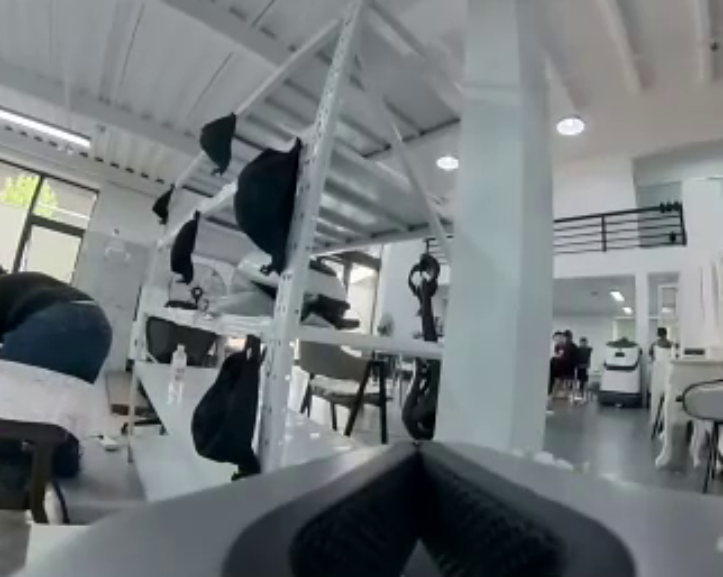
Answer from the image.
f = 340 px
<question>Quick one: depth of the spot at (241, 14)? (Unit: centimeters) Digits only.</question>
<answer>189.2</answer>
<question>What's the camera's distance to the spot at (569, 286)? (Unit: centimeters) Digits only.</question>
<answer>571.3</answer>
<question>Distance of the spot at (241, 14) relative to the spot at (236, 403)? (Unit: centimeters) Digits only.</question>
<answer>249.3</answer>
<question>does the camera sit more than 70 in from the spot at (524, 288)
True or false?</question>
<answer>false</answer>
